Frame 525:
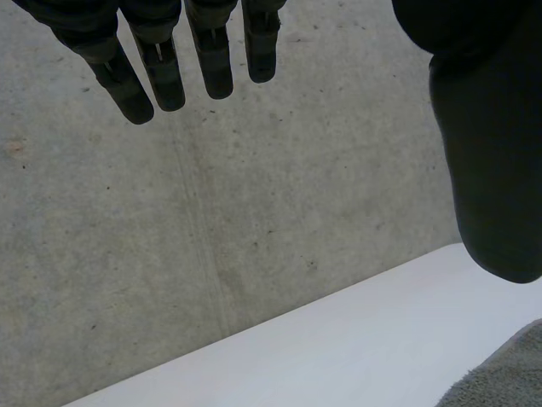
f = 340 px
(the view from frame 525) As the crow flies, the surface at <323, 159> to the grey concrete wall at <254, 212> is 8.1 inches.
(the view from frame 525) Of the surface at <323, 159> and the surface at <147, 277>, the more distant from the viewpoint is the surface at <323, 159>.
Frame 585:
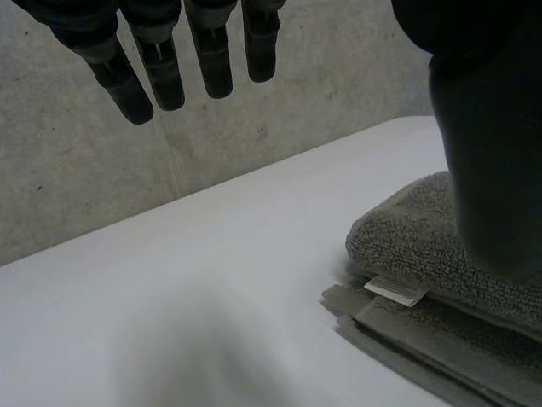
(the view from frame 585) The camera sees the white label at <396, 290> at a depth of 9.8 inches.
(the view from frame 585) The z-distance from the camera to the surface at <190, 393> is 9.4 inches.
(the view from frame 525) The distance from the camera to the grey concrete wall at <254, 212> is 26.4 inches.
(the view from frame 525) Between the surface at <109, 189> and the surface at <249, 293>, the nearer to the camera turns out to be the surface at <109, 189>.
